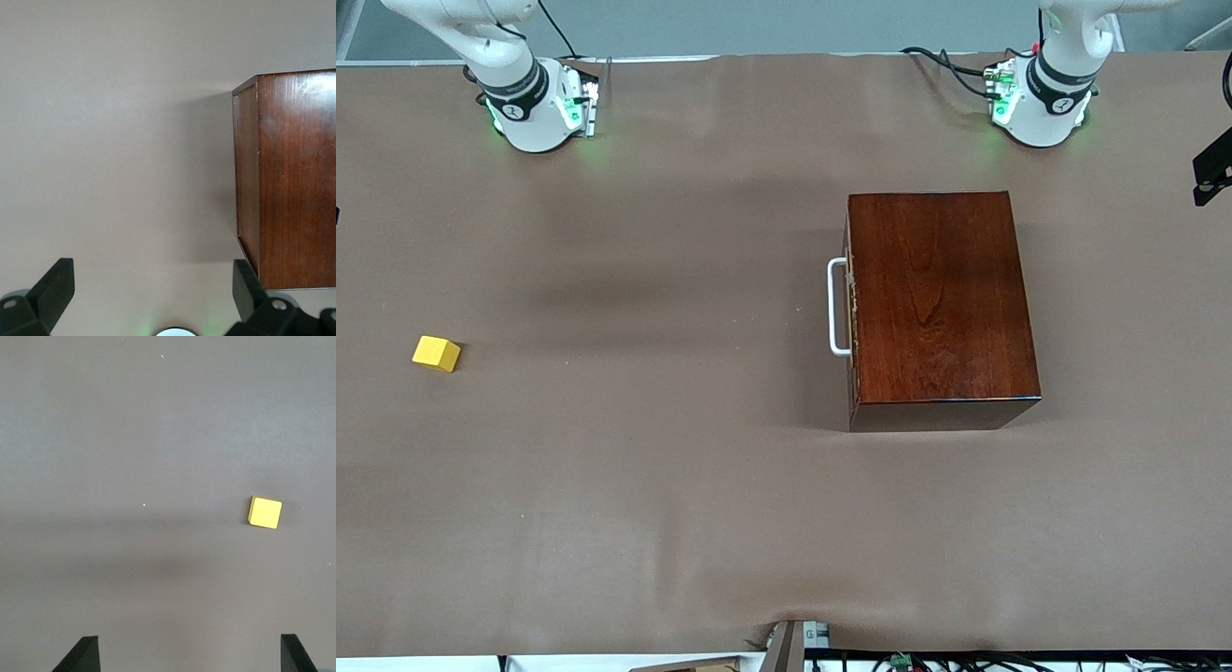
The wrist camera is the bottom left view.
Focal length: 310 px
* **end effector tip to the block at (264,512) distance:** 42.2 centimetres
